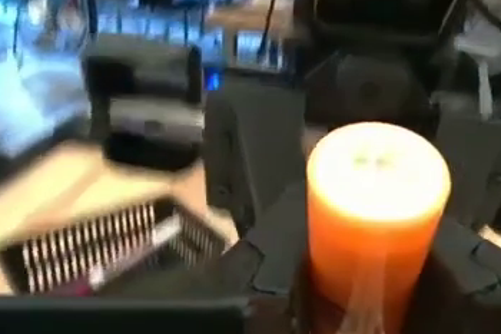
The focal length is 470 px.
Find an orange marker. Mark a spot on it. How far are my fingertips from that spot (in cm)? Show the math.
Where the fingertips would meet: pixel (350, 204), depth ≈ 11.0 cm
Orange marker: pixel (380, 178), depth ≈ 6.5 cm
Ahead = object depth - fingertip depth = 6.5 - 11.0 = -4.5 cm
Right of the fingertips ≈ 0.0 cm
Down from the fingertips ≈ -1.1 cm
Straight-line distance = √(ahead² + right² + down²) = √((-4.5)² + 0.0² + (-1.1)²) = 4.6 cm
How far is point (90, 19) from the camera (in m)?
4.180
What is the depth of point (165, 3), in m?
4.164
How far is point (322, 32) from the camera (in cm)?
15.1
